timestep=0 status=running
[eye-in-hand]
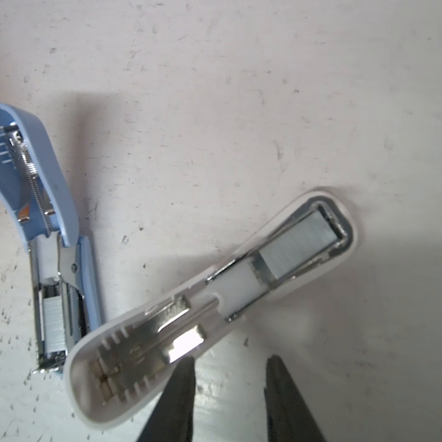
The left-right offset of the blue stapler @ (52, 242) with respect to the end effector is 7.6 centimetres left.
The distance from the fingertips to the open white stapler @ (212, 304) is 2.3 centimetres.
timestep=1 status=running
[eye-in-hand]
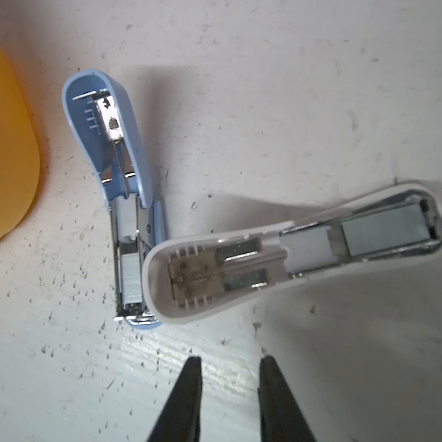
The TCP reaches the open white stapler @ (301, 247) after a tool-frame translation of 3.0 centimetres right, 2.2 centimetres up and 3.5 centimetres forward.
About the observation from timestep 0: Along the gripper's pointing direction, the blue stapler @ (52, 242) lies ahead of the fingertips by 4.5 centimetres.
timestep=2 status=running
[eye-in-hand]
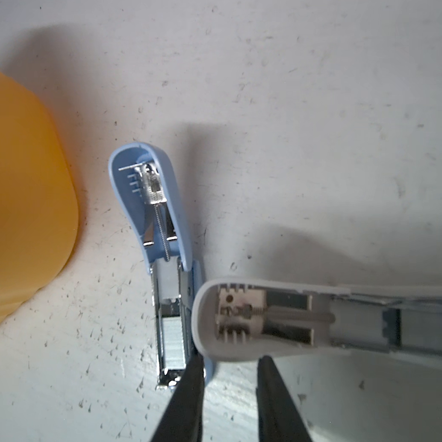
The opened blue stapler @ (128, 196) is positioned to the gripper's left.
